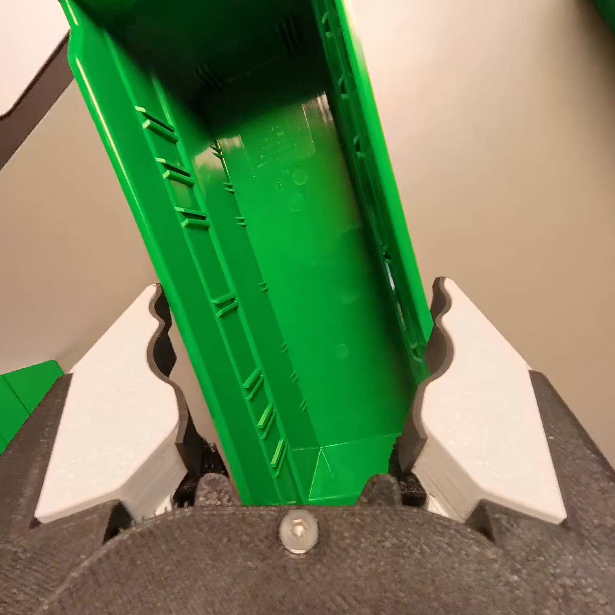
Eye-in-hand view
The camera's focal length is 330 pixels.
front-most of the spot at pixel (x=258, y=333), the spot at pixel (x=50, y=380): spot at pixel (x=258, y=333)
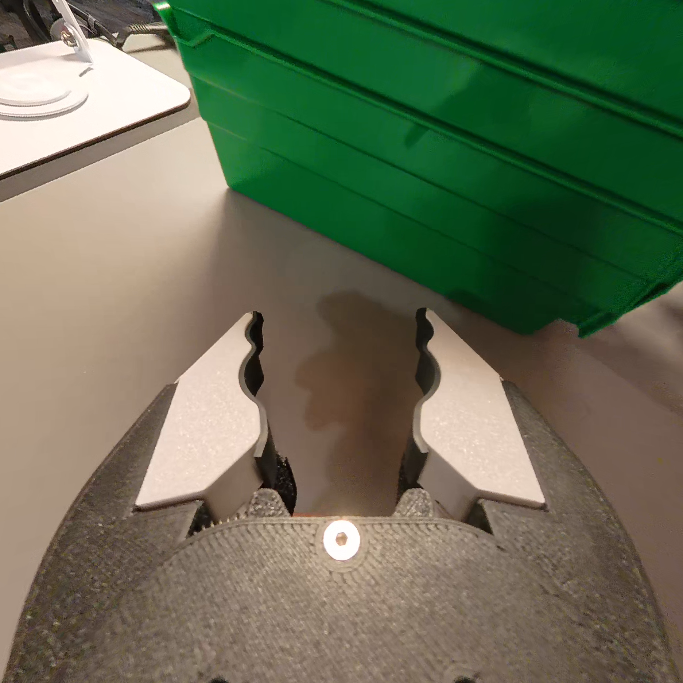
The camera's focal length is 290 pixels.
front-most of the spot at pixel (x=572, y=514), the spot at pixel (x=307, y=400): spot at pixel (x=572, y=514)
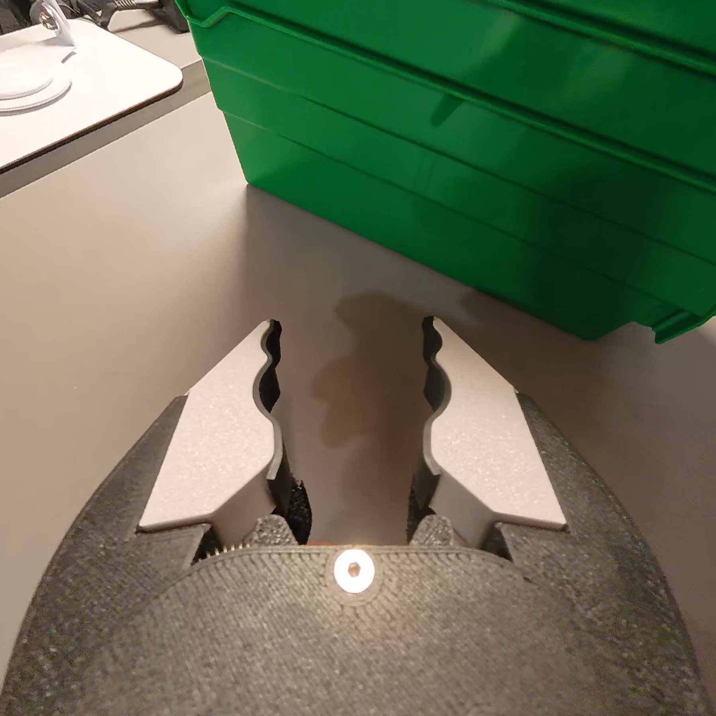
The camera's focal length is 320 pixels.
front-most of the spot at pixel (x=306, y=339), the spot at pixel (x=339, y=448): spot at pixel (x=339, y=448)
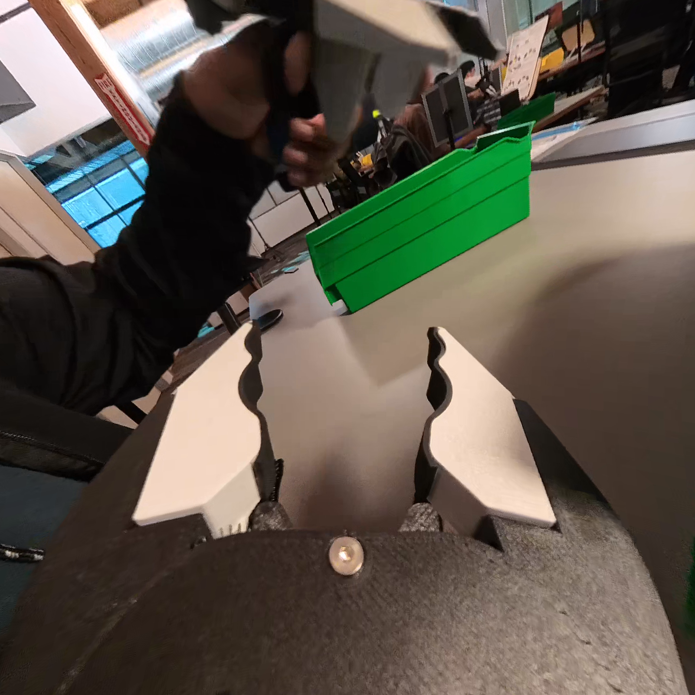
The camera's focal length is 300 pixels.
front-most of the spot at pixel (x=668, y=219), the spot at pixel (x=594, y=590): spot at pixel (x=594, y=590)
